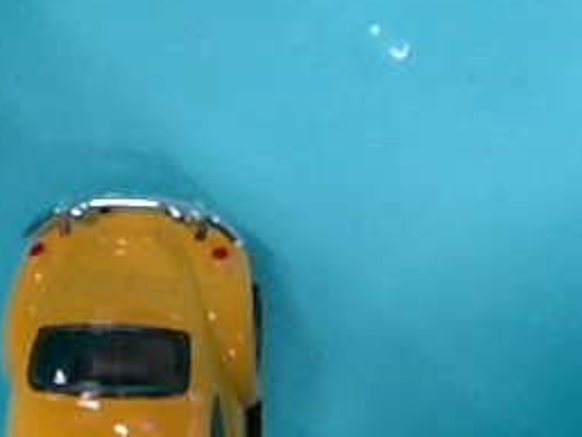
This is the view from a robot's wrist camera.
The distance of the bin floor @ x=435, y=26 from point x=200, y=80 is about 4.4 centimeters.
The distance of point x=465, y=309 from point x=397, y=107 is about 4.3 centimeters.
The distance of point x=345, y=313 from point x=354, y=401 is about 2.0 centimeters.
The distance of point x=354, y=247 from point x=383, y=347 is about 2.2 centimeters.
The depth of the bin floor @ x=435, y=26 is 16.1 centimeters.
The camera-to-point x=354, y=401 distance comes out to 18.6 centimeters.
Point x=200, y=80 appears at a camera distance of 16.6 centimeters.
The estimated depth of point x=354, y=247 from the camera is 17.5 centimeters.
